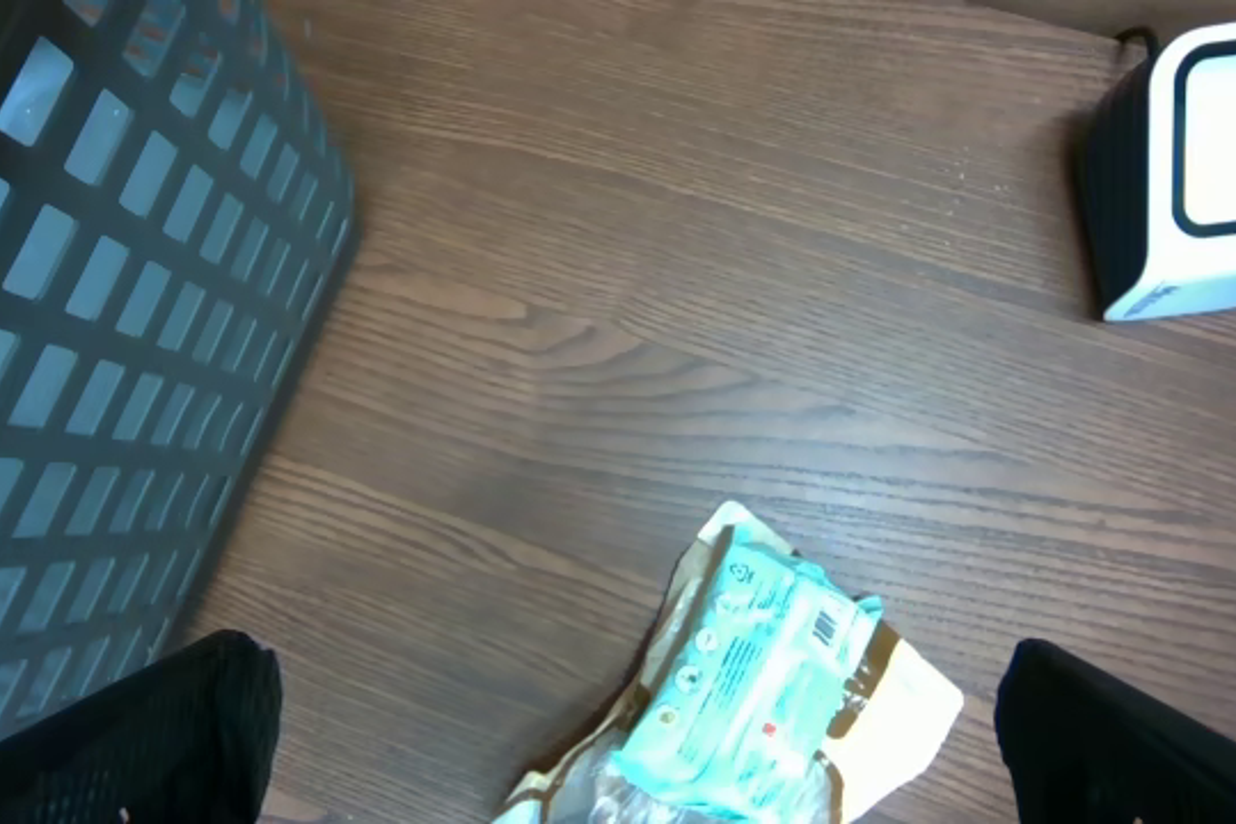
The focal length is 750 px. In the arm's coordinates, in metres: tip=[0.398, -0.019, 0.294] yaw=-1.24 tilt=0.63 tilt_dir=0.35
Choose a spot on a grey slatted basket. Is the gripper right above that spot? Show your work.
Grey slatted basket: pixel (124, 220)
Going straight down, the gripper lands at: (630, 578)
Offset right in the image ≈ -0.158 m
Offset up in the image ≈ 0.115 m
Image right, in the arm's axes = (cos(yaw), sin(yaw)) = (cos(-1.24), sin(-1.24)) = (0.325, -0.946)
Image up, in the arm's axes = (-sin(yaw), cos(yaw)) = (0.946, 0.325)
Move = offset right × image right + offset up × image up = -0.158 × (0.325, -0.946) + 0.115 × (0.946, 0.325) = (0.057, 0.187) m
New position = tip + move = (0.398, -0.019) + (0.057, 0.187) = (0.455, 0.168) m
Length of the move = √(0.057² + 0.187²) = 0.195 m
Lined up (within 0.02 m)? 0.195 ≥ 0.02, so no
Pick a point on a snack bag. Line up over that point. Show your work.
Snack bag: pixel (786, 710)
Going straight down, the gripper lands at: (630, 578)
Offset right in the image ≈ 0.071 m
Offset up in the image ≈ -0.056 m
Image right, in the arm's axes = (cos(yaw), sin(yaw)) = (cos(-1.24), sin(-1.24)) = (0.325, -0.946)
Image up, in the arm's axes = (-sin(yaw), cos(yaw)) = (0.946, 0.325)
Move = offset right × image right + offset up × image up = 0.071 × (0.325, -0.946) + (-0.056) × (0.946, 0.325) = (-0.030, -0.085) m
New position = tip + move = (0.398, -0.019) + (-0.030, -0.085) = (0.368, -0.104) m
Length of the move = √((-0.030)² + (-0.085)²) = 0.090 m
Lined up before the move (within 0.02 m)? 0.090 ≥ 0.02, so no
